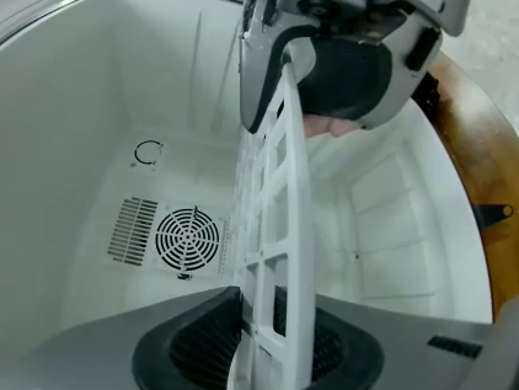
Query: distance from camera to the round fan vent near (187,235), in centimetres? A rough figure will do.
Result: 24 centimetres.
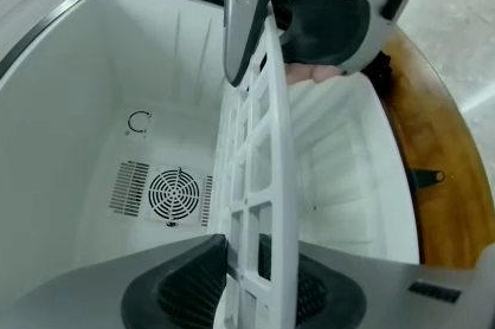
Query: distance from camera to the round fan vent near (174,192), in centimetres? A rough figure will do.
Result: 29 centimetres.
